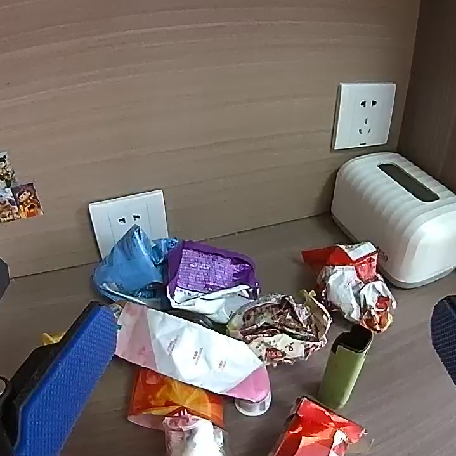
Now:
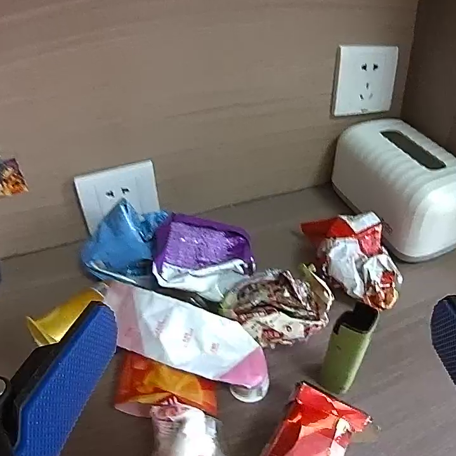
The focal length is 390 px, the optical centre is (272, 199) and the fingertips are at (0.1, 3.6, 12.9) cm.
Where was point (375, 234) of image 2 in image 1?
[371, 262]
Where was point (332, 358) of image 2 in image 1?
[330, 376]
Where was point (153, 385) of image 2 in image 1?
[165, 399]
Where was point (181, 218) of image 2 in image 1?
[190, 245]
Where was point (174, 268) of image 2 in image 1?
[185, 292]
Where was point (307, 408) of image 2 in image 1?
[307, 420]
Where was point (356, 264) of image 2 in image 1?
[353, 290]
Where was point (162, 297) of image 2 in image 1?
[173, 317]
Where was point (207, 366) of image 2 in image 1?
[215, 382]
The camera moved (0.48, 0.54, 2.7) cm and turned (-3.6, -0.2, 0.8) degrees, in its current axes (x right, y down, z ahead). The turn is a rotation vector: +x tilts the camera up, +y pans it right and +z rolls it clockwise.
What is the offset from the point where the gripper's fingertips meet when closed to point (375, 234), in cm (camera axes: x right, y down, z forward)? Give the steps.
Same point in image 1: (371, 262)
Lens distortion: small
Corrected for the turn = (371, 262) rotated by (3.6, 0.2, -0.8) degrees = (372, 236)
Disparity in x = 372 - 375 = -3 px, too small to triangulate
Depth by eye ≈ 36.1 cm
Right of the camera ≈ 9.8 cm
Down from the camera ≈ 3.3 cm
Offset = (right, down, depth) - fingertips = (9.8, 3.3, 36.1) - (0.1, 3.6, 12.9) = (9.7, -0.3, 23.2) cm
Between the fingers? no
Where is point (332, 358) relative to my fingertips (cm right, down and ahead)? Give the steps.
Same point in image 1: (330, 376)
Lens distortion: too large to triangulate
Depth by eye ≈ 25.4 cm
Right of the camera ≈ 4.2 cm
Down from the camera ≈ 11.1 cm
Offset = (right, down, depth) - fingertips = (4.2, 11.1, 25.4) - (0.1, 3.6, 12.9) = (4.1, 7.5, 12.5) cm
Between the fingers? no
